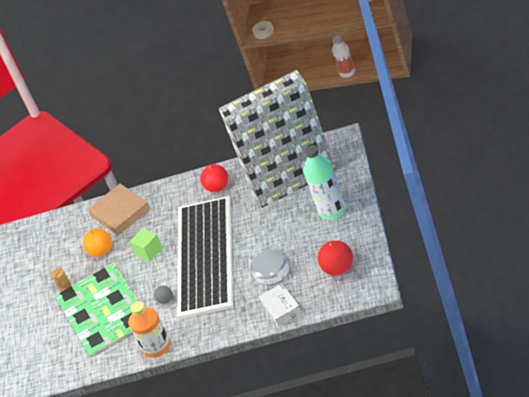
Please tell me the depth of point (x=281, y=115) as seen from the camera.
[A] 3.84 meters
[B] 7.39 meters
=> A
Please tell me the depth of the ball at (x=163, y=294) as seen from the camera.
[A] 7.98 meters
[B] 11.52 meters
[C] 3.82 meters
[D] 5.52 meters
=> C
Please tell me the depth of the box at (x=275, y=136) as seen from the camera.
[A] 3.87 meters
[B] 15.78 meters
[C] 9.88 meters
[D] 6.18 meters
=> A
